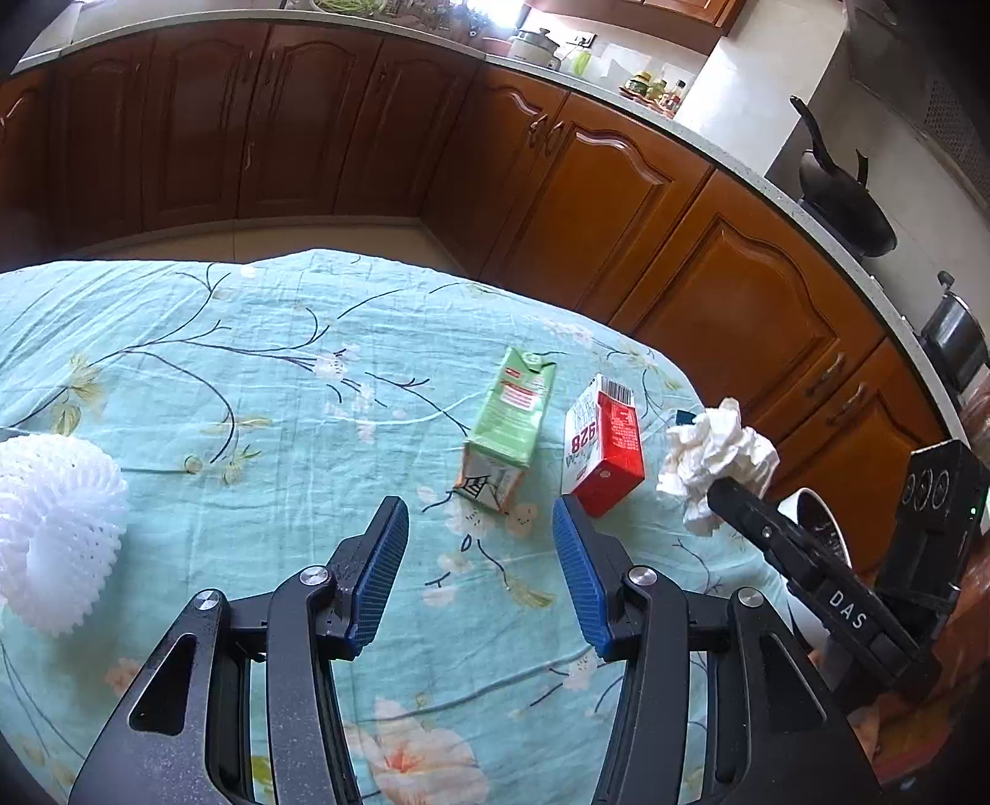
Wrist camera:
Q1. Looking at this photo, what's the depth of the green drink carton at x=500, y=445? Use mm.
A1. 178

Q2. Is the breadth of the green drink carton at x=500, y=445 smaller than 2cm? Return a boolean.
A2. False

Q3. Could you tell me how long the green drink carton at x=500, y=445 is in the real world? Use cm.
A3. 9.2

